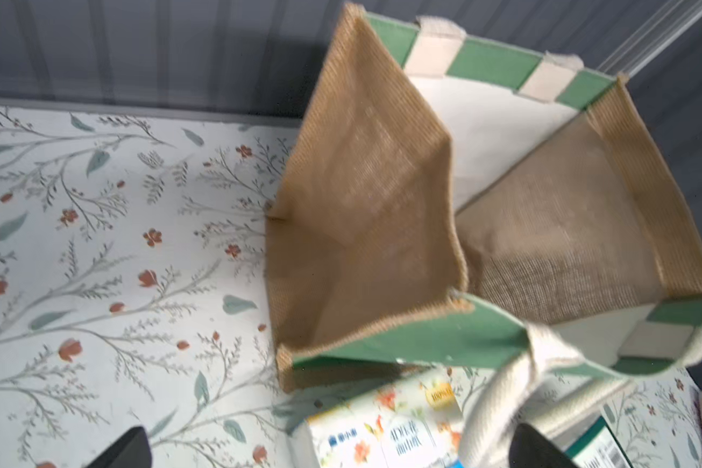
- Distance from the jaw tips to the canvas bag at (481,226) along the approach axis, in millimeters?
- 278 millimeters.
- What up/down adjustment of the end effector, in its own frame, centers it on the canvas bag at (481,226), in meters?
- Down by 0.072 meters.
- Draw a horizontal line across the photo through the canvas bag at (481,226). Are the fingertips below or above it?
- Below.
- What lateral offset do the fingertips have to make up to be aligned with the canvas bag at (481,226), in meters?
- Right by 0.159 meters.
